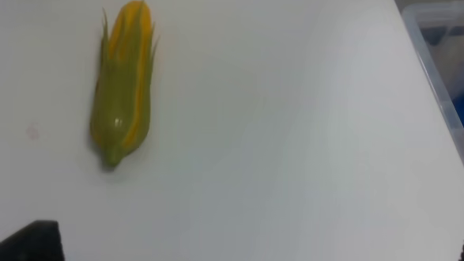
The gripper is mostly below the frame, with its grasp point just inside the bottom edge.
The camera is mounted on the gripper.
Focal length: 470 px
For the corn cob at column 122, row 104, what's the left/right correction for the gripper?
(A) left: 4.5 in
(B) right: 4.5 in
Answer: A
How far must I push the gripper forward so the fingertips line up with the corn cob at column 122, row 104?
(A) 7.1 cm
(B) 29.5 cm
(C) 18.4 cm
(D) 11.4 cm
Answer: B
